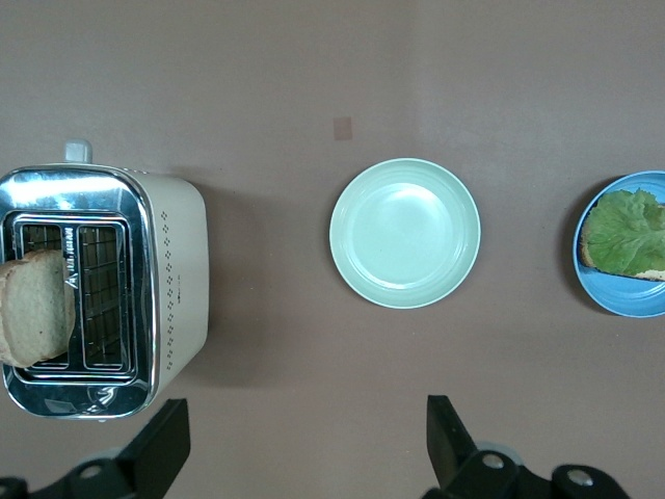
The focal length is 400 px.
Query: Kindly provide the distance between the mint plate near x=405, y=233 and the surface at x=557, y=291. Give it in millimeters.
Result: 234 millimeters
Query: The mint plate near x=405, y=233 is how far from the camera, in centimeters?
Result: 54.8 centimeters
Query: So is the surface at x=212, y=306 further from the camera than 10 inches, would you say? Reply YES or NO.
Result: YES
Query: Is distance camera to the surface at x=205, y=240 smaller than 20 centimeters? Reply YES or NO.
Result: NO
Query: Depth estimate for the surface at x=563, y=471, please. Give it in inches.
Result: 3.9 inches
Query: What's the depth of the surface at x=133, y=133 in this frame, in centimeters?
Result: 53.8 centimeters
